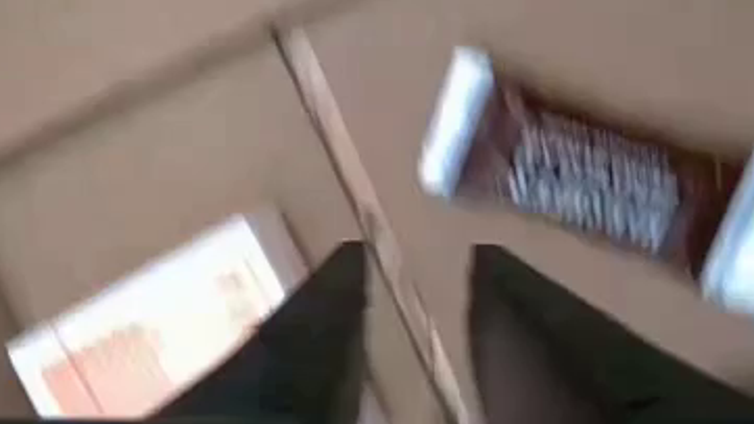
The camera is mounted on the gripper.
To narrow the gap between the brown candy bar located at (608, 189) and the orange-and-white card located at (161, 324) by nudging only the orange-and-white card located at (161, 324), which side of the orange-and-white card located at (161, 324) do you touch, left or right, in the camera's view? -> left
If the aim is to nudge the brown candy bar located at (608, 189) so it ends up nearer the orange-and-white card located at (161, 324), should the gripper contact the brown candy bar located at (608, 189) on its left or right side from the camera's perspective? -> right
With image rows numbered from the top starting at zero, is the row number of the brown candy bar located at (608, 189) smaller than that of the orange-and-white card located at (161, 324)? -> yes
